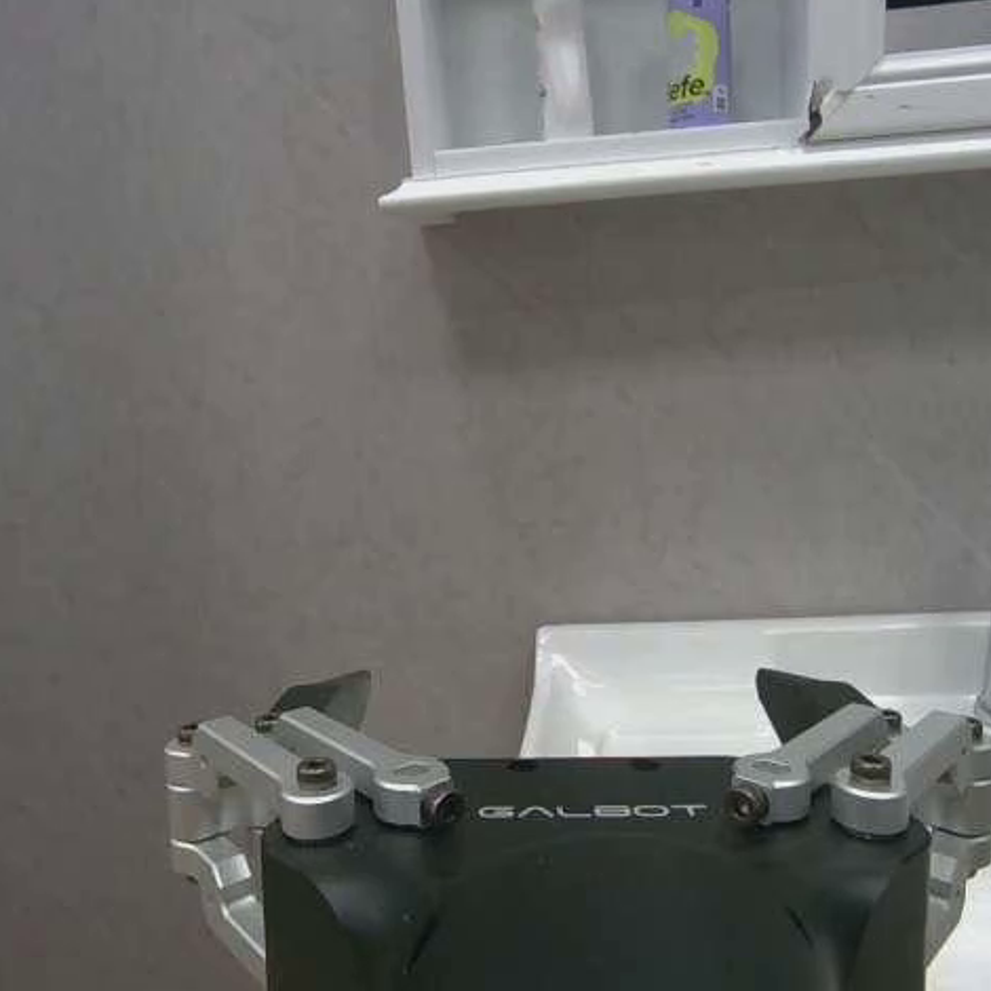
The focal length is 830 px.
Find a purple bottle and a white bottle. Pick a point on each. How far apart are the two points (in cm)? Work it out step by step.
Purple bottle: at (698, 95), depth ~ 58.4 cm
White bottle: at (557, 20), depth ~ 59.4 cm
Difference in the image plane ~ 11.6 cm
Depth difference = 59.4 - 58.4 = 1.0 cm
Distance = sqrt(difference in the image plane**2 + depth difference**2) = sqrt(11.6**2 + 1.0**2) = 11.6 cm
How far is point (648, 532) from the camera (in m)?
0.754
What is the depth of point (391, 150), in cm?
70.0
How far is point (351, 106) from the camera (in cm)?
69.4
